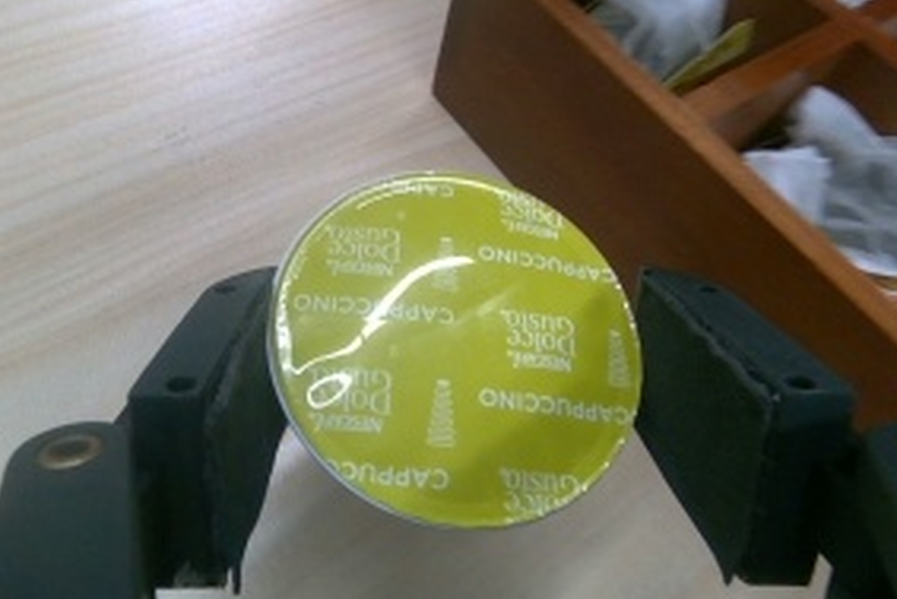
need width of the yellow-green-lidded coffee capsule near (454, 347)
I need it in mm. 45 mm
What's the camera depth reading for the yellow-green-lidded coffee capsule near (454, 347) in mm? 82 mm
